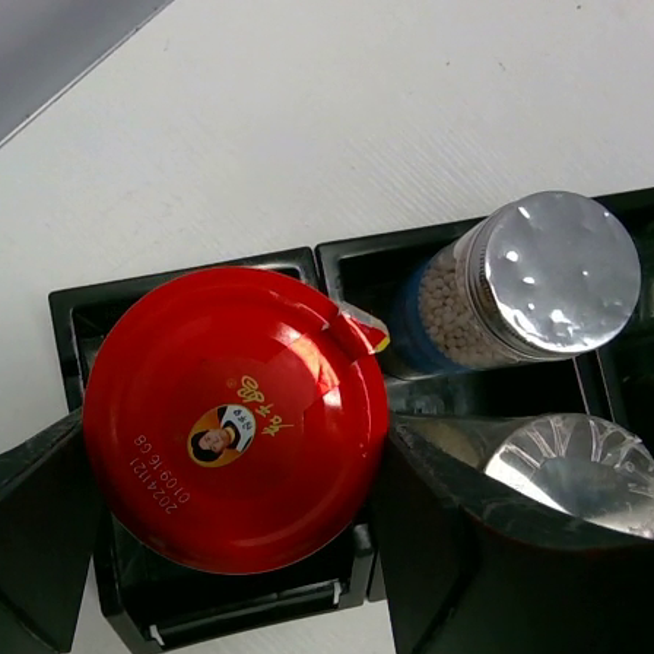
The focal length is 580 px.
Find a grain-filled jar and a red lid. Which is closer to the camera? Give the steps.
Grain-filled jar: pixel (537, 285), depth ≈ 19.1 cm
Red lid: pixel (235, 415), depth ≈ 11.6 cm
Compare the depths: 11.6 < 19.1
Answer: red lid
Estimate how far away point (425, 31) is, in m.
0.36
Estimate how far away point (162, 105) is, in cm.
34.3
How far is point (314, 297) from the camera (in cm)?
12.2
